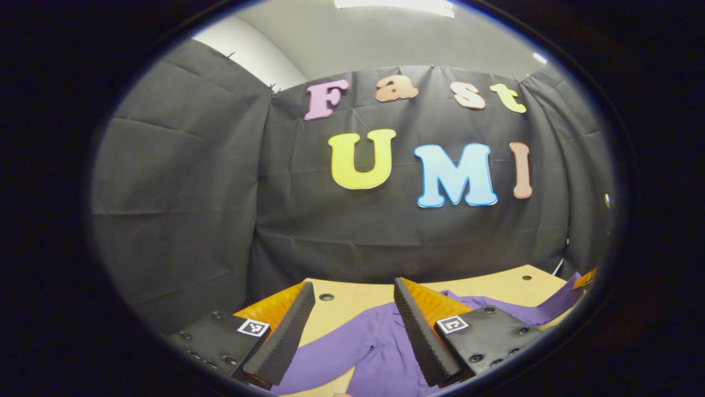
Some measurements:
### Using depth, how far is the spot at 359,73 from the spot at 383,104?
45.5 cm

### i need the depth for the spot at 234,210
Close to 87.7 cm.

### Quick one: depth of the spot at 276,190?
It's roughly 100.4 cm from the lens.

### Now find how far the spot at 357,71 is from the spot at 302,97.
Straight line: 47.3 cm.

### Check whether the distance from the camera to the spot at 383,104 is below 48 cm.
no

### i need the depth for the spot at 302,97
Roughly 105.1 cm from the viewpoint.

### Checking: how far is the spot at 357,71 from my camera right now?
Estimated at 96.7 cm.

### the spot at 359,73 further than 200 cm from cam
no

